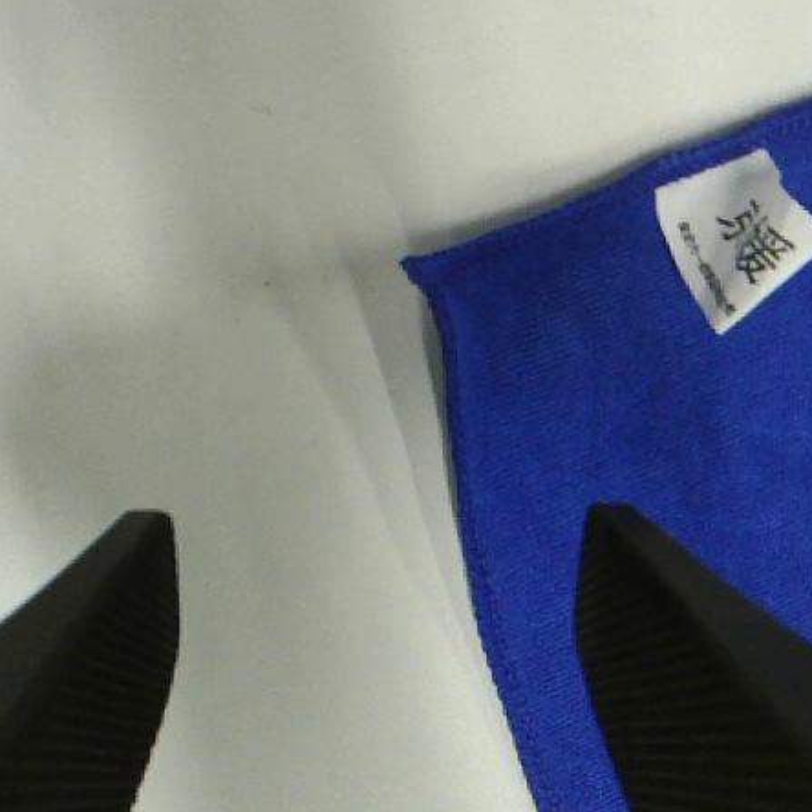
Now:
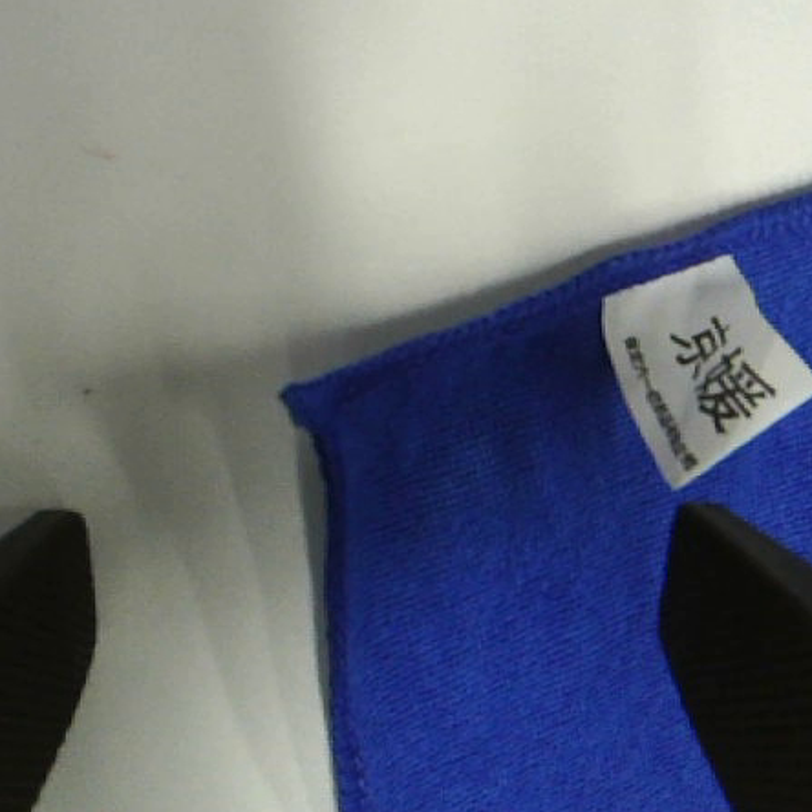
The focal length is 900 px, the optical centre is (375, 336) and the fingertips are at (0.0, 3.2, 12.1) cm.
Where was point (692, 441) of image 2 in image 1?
[731, 294]
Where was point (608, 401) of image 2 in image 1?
[668, 276]
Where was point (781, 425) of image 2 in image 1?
[806, 275]
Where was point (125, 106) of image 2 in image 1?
[275, 74]
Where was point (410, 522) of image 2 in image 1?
[512, 378]
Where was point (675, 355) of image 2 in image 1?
[721, 233]
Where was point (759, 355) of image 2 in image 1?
[780, 219]
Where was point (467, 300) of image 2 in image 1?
[543, 200]
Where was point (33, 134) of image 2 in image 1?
[214, 102]
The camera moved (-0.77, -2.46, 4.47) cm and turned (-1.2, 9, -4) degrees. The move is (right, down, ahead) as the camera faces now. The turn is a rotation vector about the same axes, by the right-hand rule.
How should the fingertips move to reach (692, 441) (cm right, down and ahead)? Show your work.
Match in image 1: (731, 294)
Lens distortion: small
Corrected for the turn = (731, 294) rotated by (1.2, -9, 4) degrees = (579, 297)
Parallax in y = 297 - 441 = -144 px
Pixels from centre = 297 - 336 = -39 px
Depth = (focal length × move down - pixels from centre × move ahead) / parallax = (900 × (-2.46) - (-39) × 4.47) / (-144) = (-2214 - (-174.33)) / (-144) = -2039.67 / (-144) = 14.2 cm
Right of the camera = (x - centre x) × depth / focal length = (692 - 375) × 14.2 / 900 = 5.0 cm
Down from the camera = (y - centre y) × depth / focal length = (441 - 336) × 14.2 / 900 = 1.7 cm
Offset = (right, down, depth) - fingertips = (5.0, 1.7, 14.2) - (0.0, 3.2, 12.1) = (5.0, -1.5, 2.1) cm
Between the fingers? no
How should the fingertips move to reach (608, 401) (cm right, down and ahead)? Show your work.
Match in image 1: (668, 276)
Lens distortion: small
Corrected for the turn = (668, 276) rotated by (1.2, -9, 4) degrees = (522, 275)
Parallax in y = 275 - 401 = -126 px
Pixels from centre = 275 - 336 = -61 px
Depth = (focal length × move down - pixels from centre × move ahead) / parallax = (900 × (-2.46) - (-61) × 4.47) / (-126) = (-2214 - (-272.67)) / (-126) = -1941.33 / (-126) = 15.4 cm
Right of the camera = (x - centre x) × depth / focal length = (608 - 375) × 15.4 / 900 = 4.0 cm
Down from the camera = (y - centre y) × depth / focal length = (401 - 336) × 15.4 / 900 = 1.1 cm
Offset = (right, down, depth) - fingertips = (4.0, 1.1, 15.4) - (0.0, 3.2, 12.1) = (4.0, -2.1, 3.3) cm
Between the fingers? no
